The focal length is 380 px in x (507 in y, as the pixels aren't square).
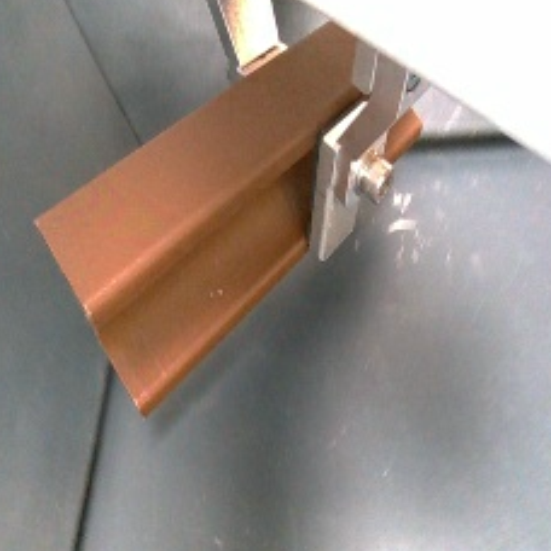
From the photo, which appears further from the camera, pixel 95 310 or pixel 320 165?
pixel 320 165

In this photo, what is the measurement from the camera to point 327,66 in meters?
0.14

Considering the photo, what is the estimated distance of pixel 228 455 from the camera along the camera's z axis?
5.27 inches

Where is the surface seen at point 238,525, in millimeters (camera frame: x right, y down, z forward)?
(-12, 61, 122)

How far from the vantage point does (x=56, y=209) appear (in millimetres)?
104

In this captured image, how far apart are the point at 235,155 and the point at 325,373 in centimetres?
7.4

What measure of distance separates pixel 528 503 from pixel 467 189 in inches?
4.80

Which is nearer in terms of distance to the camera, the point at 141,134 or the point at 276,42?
the point at 276,42

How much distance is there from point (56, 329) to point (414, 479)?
0.429ft

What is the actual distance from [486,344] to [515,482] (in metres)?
0.04

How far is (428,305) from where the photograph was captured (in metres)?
0.17

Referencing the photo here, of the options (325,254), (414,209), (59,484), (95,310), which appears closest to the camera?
(95,310)

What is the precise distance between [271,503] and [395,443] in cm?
4.7

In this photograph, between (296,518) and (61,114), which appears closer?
(296,518)

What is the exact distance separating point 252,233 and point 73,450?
80 mm

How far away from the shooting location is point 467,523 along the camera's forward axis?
0.12 meters

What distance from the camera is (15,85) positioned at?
0.15m

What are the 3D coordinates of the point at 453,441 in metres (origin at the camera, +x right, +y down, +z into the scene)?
(0.064, 0.045, 0.136)

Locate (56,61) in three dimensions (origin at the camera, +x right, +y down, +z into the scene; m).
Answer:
(-0.103, -0.075, 0.175)

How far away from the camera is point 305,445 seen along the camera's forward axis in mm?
136

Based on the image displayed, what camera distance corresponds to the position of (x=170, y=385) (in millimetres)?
126

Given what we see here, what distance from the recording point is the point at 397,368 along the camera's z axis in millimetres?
151

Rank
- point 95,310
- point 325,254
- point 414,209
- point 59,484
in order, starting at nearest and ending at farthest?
point 95,310 → point 59,484 → point 325,254 → point 414,209
